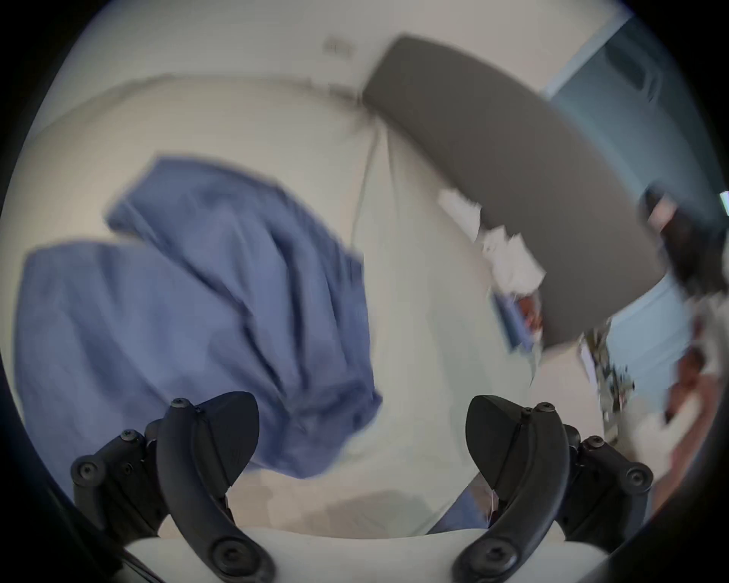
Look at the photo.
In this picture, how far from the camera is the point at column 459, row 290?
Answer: Estimated at 0.40 m.
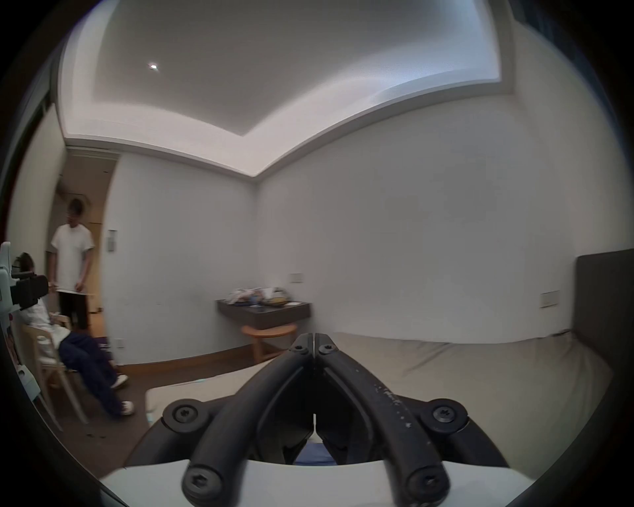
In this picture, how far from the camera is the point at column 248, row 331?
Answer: Estimated at 1.30 m.
